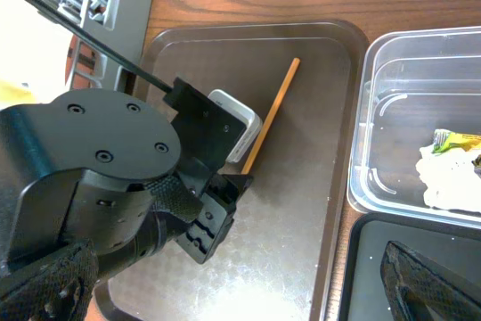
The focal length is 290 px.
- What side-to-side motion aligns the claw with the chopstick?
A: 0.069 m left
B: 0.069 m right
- B
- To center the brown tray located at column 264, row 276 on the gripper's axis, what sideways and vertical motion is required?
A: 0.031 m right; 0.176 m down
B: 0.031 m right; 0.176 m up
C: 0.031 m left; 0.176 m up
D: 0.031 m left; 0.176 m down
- A
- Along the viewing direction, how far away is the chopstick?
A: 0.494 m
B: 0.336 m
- B
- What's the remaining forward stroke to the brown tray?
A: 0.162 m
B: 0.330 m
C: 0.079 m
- A
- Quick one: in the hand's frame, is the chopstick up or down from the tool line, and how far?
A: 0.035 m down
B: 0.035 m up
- B
